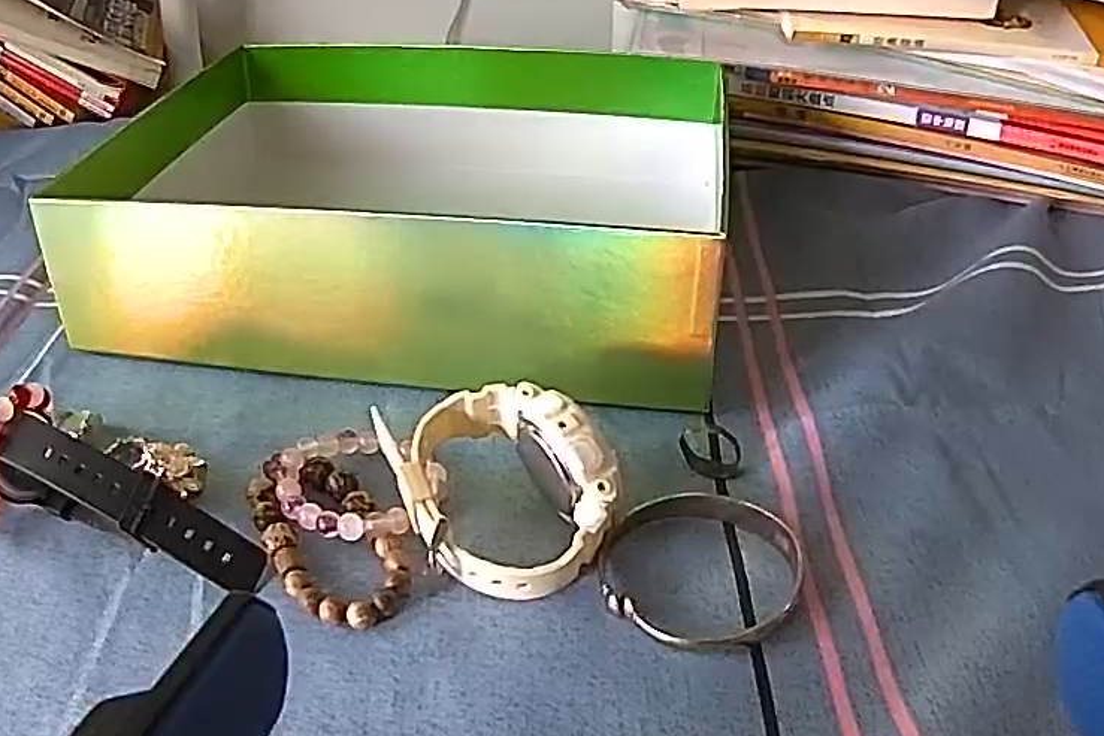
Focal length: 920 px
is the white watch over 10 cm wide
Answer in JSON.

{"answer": false}

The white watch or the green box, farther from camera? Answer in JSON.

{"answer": "green box"}

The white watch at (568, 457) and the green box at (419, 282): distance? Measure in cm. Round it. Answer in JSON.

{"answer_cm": 9}

